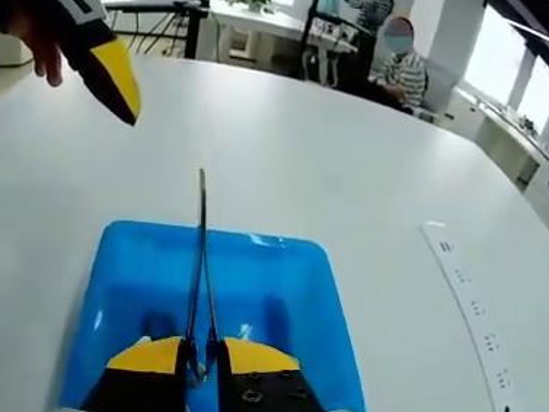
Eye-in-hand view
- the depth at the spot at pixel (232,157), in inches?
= 12.7
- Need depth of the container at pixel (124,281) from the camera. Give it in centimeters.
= 15.8
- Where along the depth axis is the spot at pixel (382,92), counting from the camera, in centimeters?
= 187.1
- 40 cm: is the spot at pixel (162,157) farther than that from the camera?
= No.
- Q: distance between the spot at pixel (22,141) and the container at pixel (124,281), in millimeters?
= 226
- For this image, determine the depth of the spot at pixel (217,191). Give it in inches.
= 10.7
